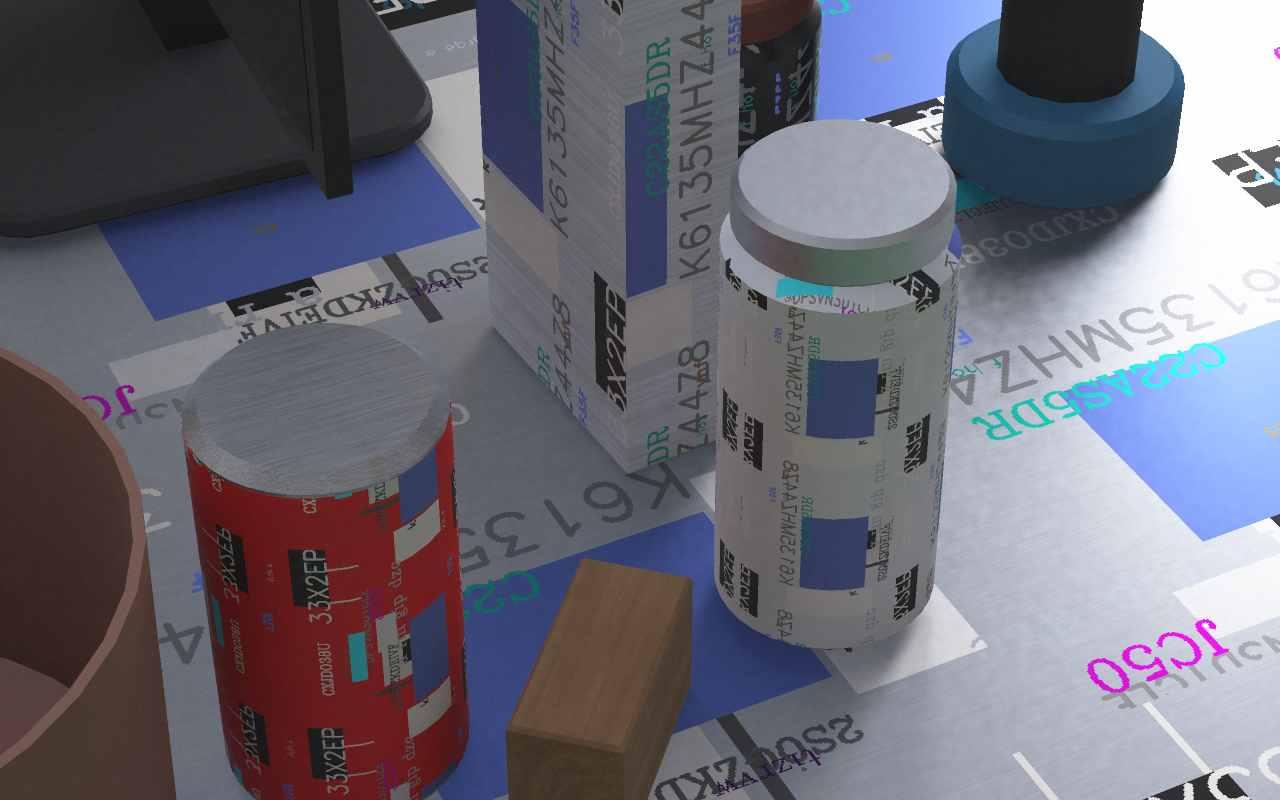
Operator: distance camera the jar near x=833, y=381
(in cm) Just the number.
Robot: 73.0
Operator: i need the depth for the block near x=604, y=687
(in cm) Just the number.
Robot: 72.8
Operator: Tell me which of the point at x=675, y=154 and the can near x=330, y=563 is more distant from the lens.
Robot: point at x=675, y=154
Operator: Which has the lower depth value, the point at x=524, y=696 or the point at x=1037, y=166?
Robot: point at x=524, y=696
Operator: Estimate the real-world distance between the point at x=461, y=2 and the block near x=604, y=687. (in cm) Just the number.
Robot: 41.5
Operator: Is the point at x=461, y=2 nearer the camera than the point at x=1161, y=678 is?
Robot: No
Operator: Find the depth of the point at x=34, y=57. (in cm) Just the number.
Robot: 102.4
Operator: i need the depth for the point at x=937, y=400
(in cm) Just the number.
Robot: 75.2
